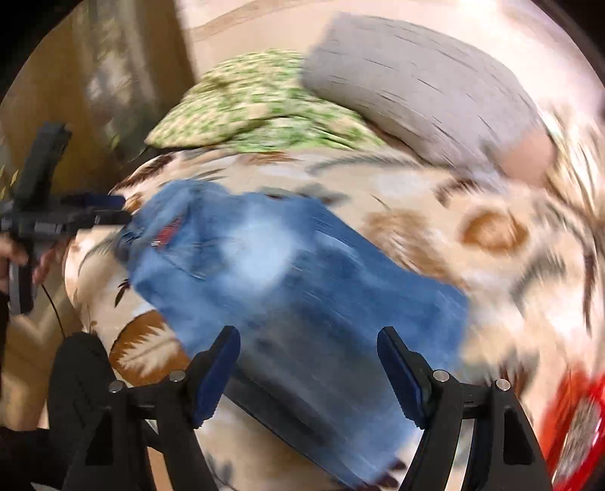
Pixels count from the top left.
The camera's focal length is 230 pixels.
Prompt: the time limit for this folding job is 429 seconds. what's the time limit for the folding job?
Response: the time limit is 429 seconds.

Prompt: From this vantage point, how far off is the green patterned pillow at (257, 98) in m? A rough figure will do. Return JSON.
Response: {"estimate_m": 0.43}

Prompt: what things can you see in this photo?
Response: jeans, pillows, patterned bedding, black grippers

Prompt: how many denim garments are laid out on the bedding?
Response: just one

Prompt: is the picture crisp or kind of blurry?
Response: kind of blurry

